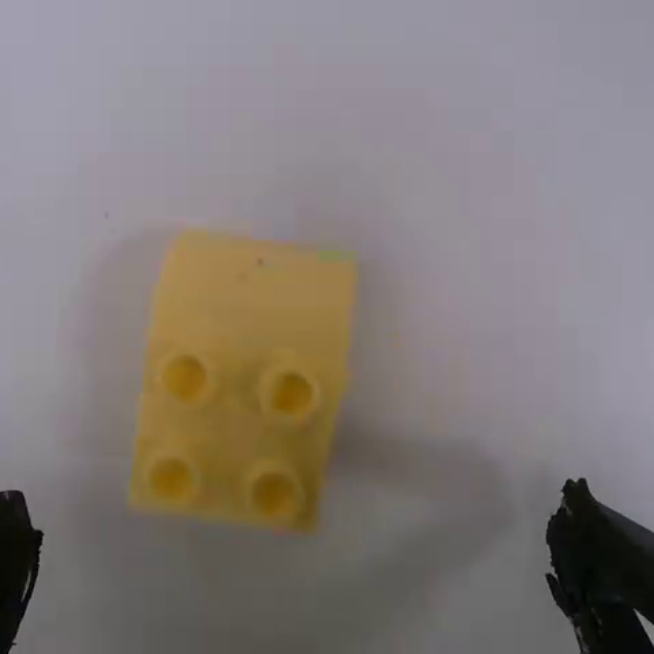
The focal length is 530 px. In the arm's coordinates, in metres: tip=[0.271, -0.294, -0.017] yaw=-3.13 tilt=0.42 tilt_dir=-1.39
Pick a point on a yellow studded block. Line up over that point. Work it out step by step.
Yellow studded block: pixel (244, 375)
Going straight down, the gripper lands at: (288, 525)
Gap right in the image ~ -0.007 m
Gap up in the image ~ 0.027 m
Image right, in the arm's axes = (cos(yaw), sin(yaw)) = (cos(-3.13), sin(-3.13)) = (-1.000, -0.012)
Image up, in the arm's axes = (-sin(yaw), cos(yaw)) = (0.012, -1.000)
Move = gap right * image right + gap up * image up = -0.007 * (-1.000, -0.012) + 0.027 * (0.012, -1.000) = (0.007, -0.027) m
Target = tip + move = (0.271, -0.294) + (0.007, -0.027) = (0.278, -0.321) m
Distance to move = sqrt(0.007**2 + (-0.027)**2) = 0.028 m
Lined up before moving (within 0.02 m)? 0.028 >= 0.02, so no
